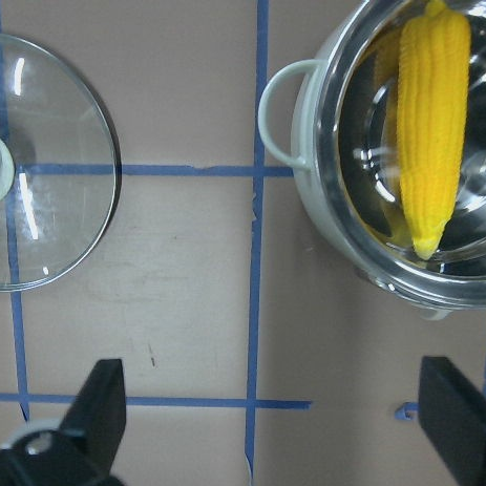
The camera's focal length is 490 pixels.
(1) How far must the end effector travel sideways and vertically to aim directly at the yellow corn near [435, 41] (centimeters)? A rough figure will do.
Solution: Right 13 cm, up 14 cm.
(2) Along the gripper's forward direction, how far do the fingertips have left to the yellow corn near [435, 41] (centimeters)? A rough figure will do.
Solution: 23 cm.
